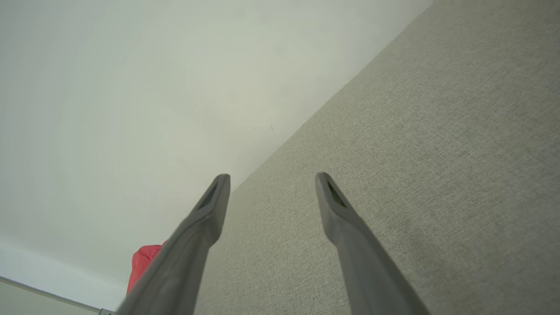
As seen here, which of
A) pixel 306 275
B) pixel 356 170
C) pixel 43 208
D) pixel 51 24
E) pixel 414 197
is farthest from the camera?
pixel 43 208

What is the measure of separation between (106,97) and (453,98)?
0.740 metres

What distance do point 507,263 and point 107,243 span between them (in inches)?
46.56

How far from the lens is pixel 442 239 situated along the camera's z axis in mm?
150

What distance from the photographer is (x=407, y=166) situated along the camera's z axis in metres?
0.198

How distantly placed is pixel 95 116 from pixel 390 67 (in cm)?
73.8

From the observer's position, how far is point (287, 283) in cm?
23.0

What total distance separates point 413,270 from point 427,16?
1.281 ft

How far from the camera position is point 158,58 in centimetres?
51.2

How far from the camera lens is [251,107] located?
58.4 cm

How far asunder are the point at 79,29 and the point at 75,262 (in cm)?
102.6

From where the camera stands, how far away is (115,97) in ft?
1.840

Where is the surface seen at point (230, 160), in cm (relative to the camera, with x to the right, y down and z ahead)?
(-16.0, -4.3, 67.6)

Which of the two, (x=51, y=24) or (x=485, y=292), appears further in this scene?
(x=51, y=24)

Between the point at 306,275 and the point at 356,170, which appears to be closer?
the point at 306,275

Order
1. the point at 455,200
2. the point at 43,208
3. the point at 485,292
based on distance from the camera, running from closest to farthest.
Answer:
the point at 485,292 → the point at 455,200 → the point at 43,208

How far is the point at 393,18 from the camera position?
18.72 inches

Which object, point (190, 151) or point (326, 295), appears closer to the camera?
point (326, 295)

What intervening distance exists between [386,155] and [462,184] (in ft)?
0.245

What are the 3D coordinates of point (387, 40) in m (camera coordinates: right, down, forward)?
(0.252, -0.317, 0.500)

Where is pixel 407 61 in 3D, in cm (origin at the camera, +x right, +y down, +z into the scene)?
(17.5, -15.5, 29.2)

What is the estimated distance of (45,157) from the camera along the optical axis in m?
0.655

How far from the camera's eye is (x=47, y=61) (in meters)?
0.503
